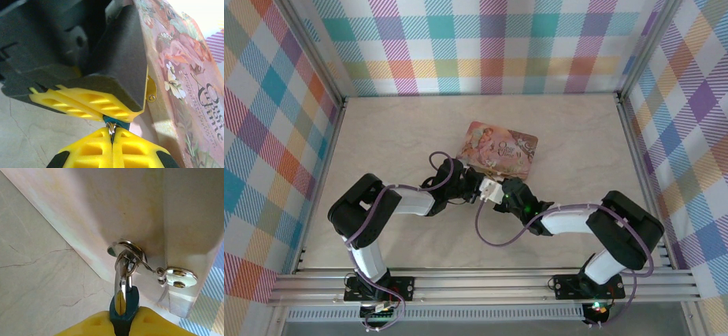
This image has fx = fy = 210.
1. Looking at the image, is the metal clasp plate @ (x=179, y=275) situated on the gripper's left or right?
Right.
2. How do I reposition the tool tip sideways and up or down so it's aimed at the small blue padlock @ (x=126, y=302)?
0.1 in to the right, then 0.6 in up.
